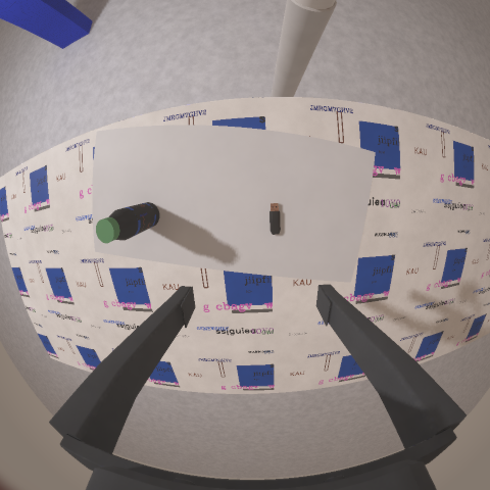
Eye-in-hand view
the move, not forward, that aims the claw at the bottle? Left by 0.162 meters; up by 0.039 meters
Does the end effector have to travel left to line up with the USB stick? No
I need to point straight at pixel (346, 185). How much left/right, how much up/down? Right by 0.147 meters; up by 0.084 meters
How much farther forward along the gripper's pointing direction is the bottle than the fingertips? About 0.110 meters
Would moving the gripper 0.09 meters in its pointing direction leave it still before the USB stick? Yes
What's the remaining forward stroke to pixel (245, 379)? About 0.208 meters
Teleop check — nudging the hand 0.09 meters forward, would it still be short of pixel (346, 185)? Yes
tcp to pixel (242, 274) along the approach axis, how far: About 0.204 meters
